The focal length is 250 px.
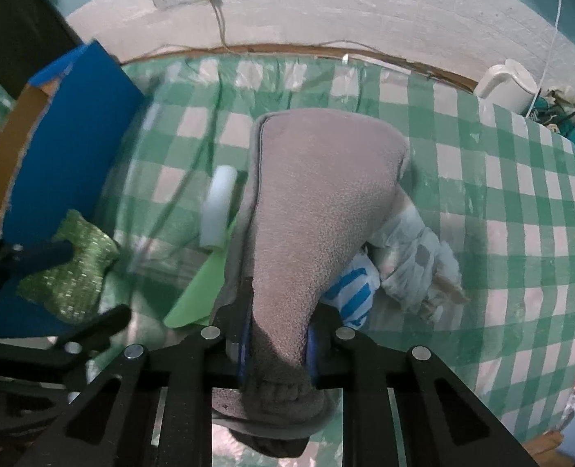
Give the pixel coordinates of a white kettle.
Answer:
[506, 84]

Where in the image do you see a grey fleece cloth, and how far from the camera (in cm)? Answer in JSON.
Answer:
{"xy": [313, 211], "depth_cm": 12.1}

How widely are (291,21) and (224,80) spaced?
0.601 m

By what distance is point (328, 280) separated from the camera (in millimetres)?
107

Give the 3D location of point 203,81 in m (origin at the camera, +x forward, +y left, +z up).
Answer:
(0.224, 0.089, 0.161)

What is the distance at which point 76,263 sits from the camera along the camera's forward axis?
0.170m

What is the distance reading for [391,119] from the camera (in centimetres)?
20.9

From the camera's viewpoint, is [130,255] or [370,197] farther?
[130,255]

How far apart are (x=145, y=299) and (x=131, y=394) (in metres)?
0.164

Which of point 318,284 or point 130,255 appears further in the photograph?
point 130,255

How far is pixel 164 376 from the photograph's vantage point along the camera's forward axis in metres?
0.063

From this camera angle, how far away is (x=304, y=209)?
0.408 feet

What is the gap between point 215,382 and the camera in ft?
0.213

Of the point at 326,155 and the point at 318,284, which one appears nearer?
the point at 318,284

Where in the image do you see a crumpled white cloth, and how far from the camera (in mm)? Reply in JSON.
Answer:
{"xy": [416, 260], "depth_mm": 149}

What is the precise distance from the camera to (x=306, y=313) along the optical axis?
0.095 m

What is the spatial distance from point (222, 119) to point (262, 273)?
0.177 meters

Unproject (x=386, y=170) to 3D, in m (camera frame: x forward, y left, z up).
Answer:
(0.126, -0.054, 0.034)

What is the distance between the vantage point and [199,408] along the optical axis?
4.7 cm

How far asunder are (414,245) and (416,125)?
13.1cm
